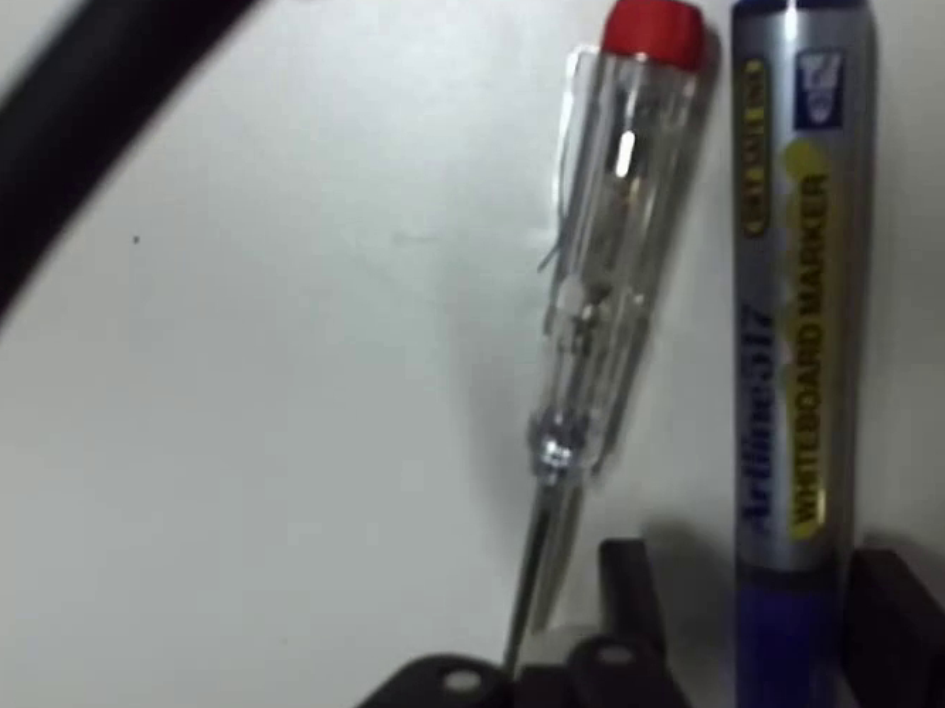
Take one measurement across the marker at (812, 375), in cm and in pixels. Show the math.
Actual size: about 2.1 cm
Opposite edges: (734, 375), (860, 375)
Size in pixels = 860 - 734 = 126 px
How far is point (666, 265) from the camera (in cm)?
17.6
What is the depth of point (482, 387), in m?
0.19
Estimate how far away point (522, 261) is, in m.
0.18
